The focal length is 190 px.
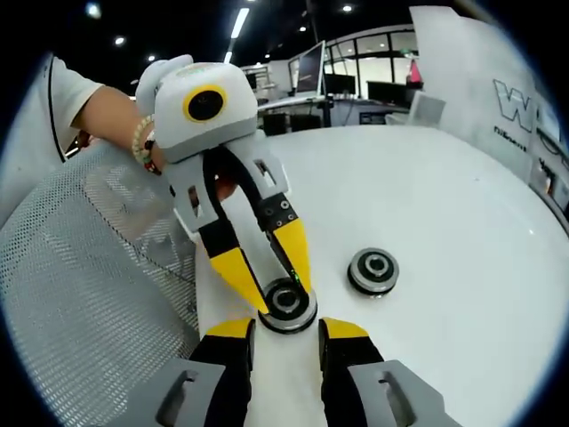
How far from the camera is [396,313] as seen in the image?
4.69 inches

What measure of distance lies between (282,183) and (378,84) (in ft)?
12.215

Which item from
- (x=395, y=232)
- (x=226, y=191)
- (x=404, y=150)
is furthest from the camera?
(x=404, y=150)

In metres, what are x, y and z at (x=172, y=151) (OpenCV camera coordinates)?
(-0.079, -0.052, 0.104)

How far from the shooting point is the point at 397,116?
1.435 m

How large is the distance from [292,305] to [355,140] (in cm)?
47.6

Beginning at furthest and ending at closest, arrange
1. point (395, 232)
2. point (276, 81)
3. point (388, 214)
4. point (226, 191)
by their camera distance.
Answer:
point (276, 81) → point (388, 214) → point (395, 232) → point (226, 191)

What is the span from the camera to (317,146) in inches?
16.79

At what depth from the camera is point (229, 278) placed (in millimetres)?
106

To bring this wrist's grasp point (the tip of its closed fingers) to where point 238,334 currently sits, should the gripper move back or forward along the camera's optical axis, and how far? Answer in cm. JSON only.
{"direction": "back", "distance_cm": 4.2}

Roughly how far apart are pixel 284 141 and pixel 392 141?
12.58 inches

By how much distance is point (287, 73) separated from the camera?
3.886 meters

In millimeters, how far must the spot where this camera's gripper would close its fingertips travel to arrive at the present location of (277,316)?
13

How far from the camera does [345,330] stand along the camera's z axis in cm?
8.3

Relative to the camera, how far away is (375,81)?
237.4cm

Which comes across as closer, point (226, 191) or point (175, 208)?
point (175, 208)

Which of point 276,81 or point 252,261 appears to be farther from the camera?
point 276,81

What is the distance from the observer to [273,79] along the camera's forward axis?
3921 millimetres

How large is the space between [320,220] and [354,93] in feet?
9.941

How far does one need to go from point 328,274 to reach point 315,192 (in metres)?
0.137

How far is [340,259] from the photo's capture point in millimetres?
169

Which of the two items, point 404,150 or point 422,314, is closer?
point 422,314

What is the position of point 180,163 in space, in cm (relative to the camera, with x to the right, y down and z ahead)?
(-7.9, -4.8, 11.9)

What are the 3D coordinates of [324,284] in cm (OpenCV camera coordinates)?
(3.2, 4.8, 15.1)

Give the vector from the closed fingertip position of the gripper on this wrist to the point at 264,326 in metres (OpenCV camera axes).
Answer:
(-0.021, 0.013, 0.003)

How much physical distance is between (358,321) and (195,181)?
15.8 centimetres

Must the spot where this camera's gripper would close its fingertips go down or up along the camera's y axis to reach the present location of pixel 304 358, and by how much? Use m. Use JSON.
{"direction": "down", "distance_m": 0.028}
